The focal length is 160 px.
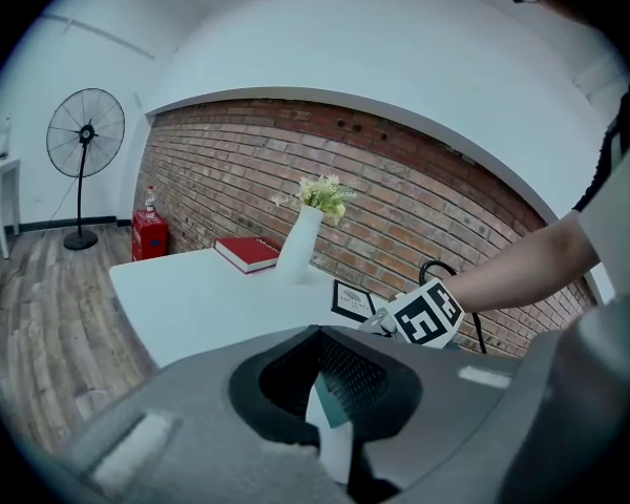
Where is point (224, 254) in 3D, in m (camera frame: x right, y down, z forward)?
(-0.282, 0.009, 0.455)

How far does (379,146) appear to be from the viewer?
1.788 feet

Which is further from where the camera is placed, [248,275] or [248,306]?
[248,275]

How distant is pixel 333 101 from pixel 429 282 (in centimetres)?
72.9

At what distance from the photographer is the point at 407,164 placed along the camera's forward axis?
1.727 feet

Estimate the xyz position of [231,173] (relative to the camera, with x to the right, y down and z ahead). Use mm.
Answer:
(-458, -429, 760)

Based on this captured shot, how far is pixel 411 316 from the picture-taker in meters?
0.169

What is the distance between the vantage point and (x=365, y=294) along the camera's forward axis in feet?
1.926

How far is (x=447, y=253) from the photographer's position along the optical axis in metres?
0.531

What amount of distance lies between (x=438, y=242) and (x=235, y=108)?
1283mm

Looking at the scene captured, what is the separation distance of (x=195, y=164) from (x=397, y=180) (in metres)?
1.206

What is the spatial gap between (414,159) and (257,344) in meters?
0.739

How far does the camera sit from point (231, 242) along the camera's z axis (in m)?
0.499

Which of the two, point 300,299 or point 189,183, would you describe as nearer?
point 300,299

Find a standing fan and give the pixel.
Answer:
(85, 138)

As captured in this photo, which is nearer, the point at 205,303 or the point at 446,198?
the point at 205,303

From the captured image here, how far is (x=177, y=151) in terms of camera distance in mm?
896

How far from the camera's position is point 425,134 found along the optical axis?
0.479 meters
